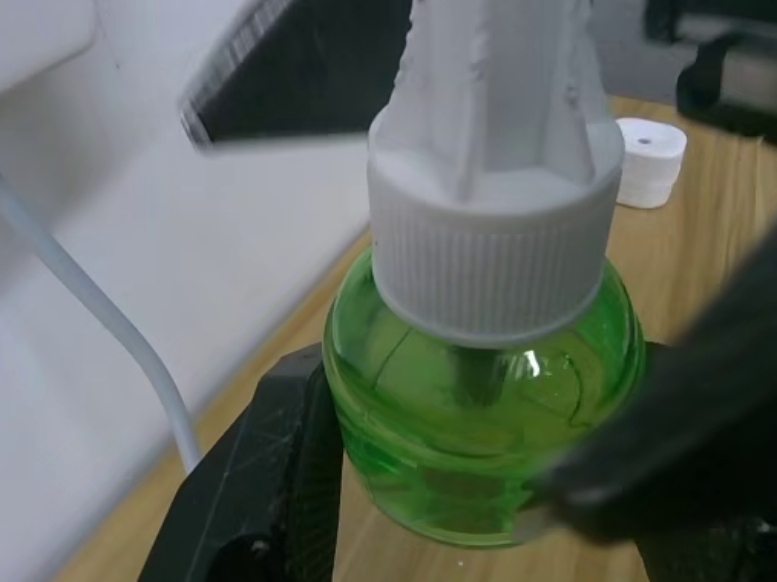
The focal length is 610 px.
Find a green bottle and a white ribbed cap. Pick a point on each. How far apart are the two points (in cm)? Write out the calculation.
Green bottle: at (481, 337), depth ≈ 6.0 cm
White ribbed cap: at (495, 143), depth ≈ 5.2 cm
Difference in the image plane ≈ 1.7 cm
Depth difference = 6.0 − 5.2 = 0.8 cm
Distance = √(difference in the image plane² + depth difference²) = √(1.7² + 0.8²) = 1.9 cm
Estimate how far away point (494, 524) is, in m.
0.07
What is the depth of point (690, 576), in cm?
6.8
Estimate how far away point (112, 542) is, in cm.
25.9
